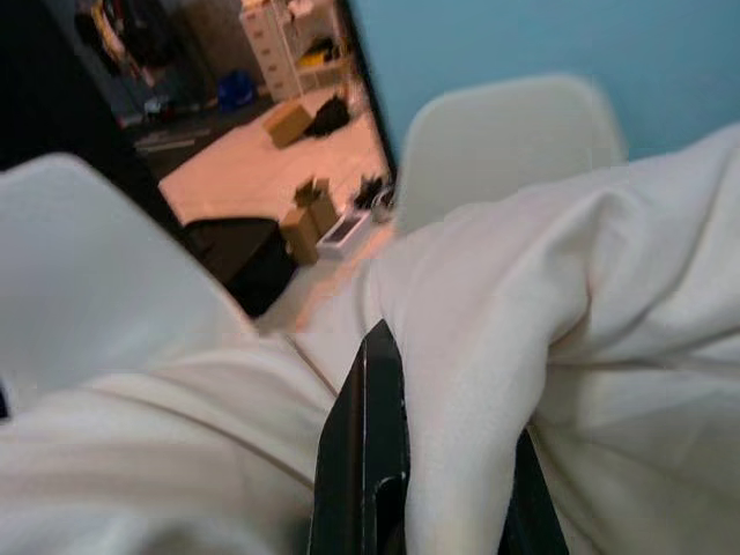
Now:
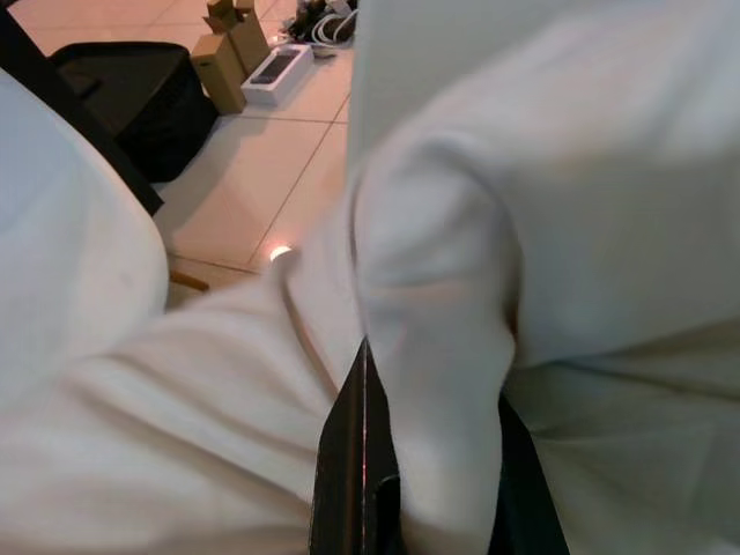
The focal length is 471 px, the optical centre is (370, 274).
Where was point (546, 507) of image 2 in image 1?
on the gripper
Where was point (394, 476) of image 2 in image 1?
on the gripper
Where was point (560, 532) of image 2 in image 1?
on the gripper
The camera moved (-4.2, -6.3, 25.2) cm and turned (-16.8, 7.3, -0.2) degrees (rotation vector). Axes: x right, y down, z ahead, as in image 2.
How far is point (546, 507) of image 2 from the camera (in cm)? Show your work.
Match in image 1: it moves with the camera, so can't triangulate
Depth: about 6.3 cm
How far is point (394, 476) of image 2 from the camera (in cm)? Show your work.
Match in image 1: it moves with the camera, so can't triangulate
Depth: about 6.2 cm
